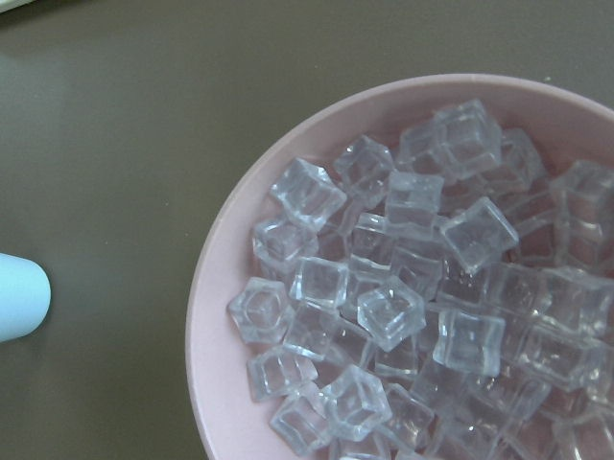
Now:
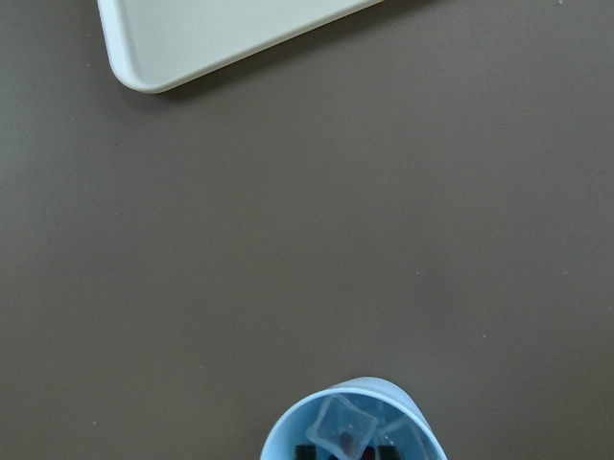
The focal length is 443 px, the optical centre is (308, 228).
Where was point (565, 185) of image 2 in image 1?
[184, 135]
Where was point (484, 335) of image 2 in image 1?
[106, 239]
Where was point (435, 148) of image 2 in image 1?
[114, 94]
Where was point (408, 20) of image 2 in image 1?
out of view
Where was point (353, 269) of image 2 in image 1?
[43, 178]
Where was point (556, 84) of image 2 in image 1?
[201, 56]
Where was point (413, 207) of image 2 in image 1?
[90, 137]
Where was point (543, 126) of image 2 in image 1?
[183, 88]
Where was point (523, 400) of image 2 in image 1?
[117, 288]
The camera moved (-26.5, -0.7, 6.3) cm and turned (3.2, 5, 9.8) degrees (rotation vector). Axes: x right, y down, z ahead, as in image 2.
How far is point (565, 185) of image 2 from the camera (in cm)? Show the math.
Same point in image 1: (184, 135)
Lens distortion: small
Corrected for the turn = (184, 135) rotated by (-3.2, -5, -9.8) degrees = (130, 184)
Disparity in x = 130 - 565 = -435 px
Pixels from centre = 130 - 308 = -178 px
Depth = (focal length * move right - pixels from centre * move ahead) / disparity = (443 * (-26.5) - (-178) * 6.3) / (-435) = (-11739.5 - (-1121.4)) / (-435) = -10618.1 / (-435) = 24.4 cm
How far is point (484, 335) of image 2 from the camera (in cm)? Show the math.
Same point in image 1: (106, 239)
Lens distortion: small
Corrected for the turn = (106, 239) rotated by (-3.2, -5, -9.8) degrees = (64, 304)
Disparity in x = 64 - 484 = -420 px
Pixels from centre = 64 - 308 = -244 px
Depth = (focal length * move right - pixels from centre * move ahead) / disparity = (443 * (-26.5) - (-244) * 6.3) / (-420) = (-11739.5 - (-1537.2)) / (-420) = -10202.3 / (-420) = 24.3 cm
